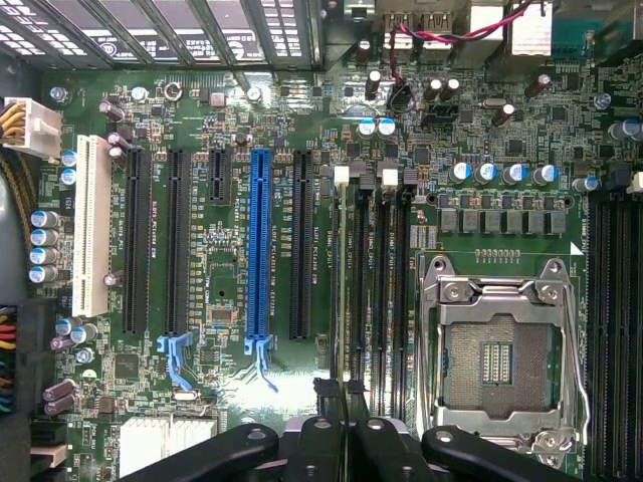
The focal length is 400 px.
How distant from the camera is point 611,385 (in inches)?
7.42

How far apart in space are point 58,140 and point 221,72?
88mm

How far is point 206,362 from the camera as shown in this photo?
0.642ft

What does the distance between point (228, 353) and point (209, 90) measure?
132 mm

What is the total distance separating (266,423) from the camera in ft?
0.638

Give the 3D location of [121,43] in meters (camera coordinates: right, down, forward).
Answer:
(-0.090, -0.091, 0.177)

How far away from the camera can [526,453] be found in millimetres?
187

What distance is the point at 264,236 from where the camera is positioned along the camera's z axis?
0.191 meters

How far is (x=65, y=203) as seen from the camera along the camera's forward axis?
0.645 feet

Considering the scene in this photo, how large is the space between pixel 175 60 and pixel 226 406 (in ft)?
0.561

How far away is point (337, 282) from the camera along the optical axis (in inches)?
7.56

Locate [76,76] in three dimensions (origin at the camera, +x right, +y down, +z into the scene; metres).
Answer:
(-0.124, -0.086, 0.199)

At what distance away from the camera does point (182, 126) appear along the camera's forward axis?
0.198 m

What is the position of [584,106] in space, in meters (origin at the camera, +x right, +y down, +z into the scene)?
(0.130, -0.068, 0.193)

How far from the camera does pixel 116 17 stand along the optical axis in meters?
0.157

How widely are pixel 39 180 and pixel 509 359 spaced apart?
0.822 feet

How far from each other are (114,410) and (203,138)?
0.144 metres

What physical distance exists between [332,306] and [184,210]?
8.7 cm
